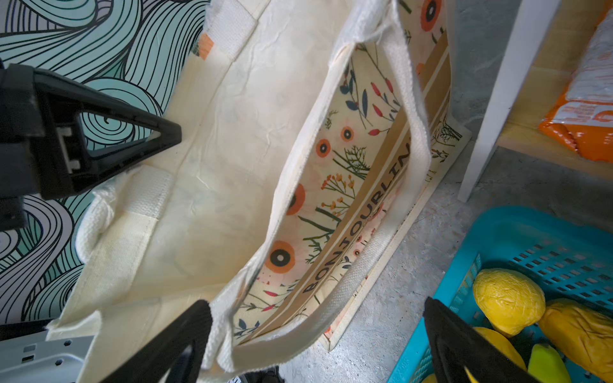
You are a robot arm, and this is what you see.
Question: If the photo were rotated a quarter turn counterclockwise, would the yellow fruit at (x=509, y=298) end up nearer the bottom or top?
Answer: Top.

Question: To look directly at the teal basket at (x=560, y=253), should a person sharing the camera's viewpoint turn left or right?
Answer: Right.

